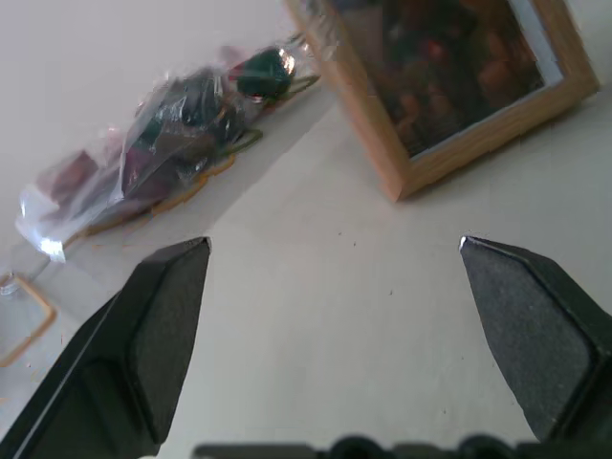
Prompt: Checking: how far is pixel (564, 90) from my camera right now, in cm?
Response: 19.7 cm

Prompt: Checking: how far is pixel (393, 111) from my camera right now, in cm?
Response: 20.0 cm

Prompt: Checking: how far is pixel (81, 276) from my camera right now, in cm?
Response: 31.9 cm

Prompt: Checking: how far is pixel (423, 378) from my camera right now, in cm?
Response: 12.7 cm

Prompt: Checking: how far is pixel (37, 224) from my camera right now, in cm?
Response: 37.3 cm

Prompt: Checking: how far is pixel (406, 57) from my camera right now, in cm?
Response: 19.9 cm

